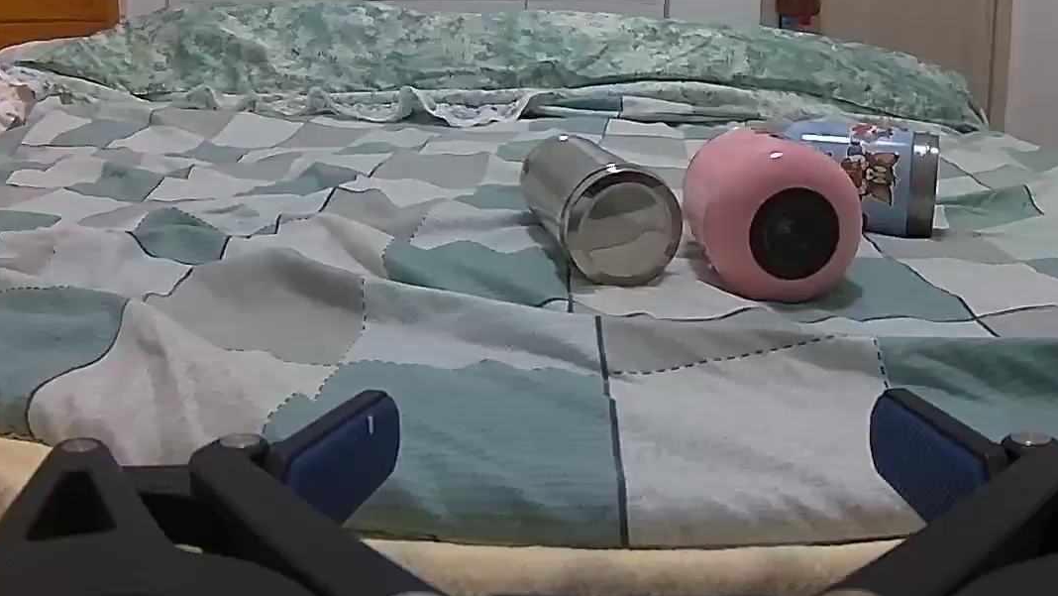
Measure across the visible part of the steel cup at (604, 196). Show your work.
Physical size: about 5.7 cm
Edge pixels: (569, 262), (625, 160)
Size in the image = sqrt((625 - 569)^2 + (262 - 160)^2) = 116 px
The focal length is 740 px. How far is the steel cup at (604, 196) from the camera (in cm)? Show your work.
Depth = focal length * physical size / size in the image = 740 * 5.7 / 116 = 36.4 cm
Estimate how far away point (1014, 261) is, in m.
0.43
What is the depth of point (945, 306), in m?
0.34
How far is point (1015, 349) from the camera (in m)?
0.24
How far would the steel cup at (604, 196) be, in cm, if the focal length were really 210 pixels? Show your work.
Depth = focal length * physical size / size in the image = 210 * 5.7 / 116 = 10.3 cm
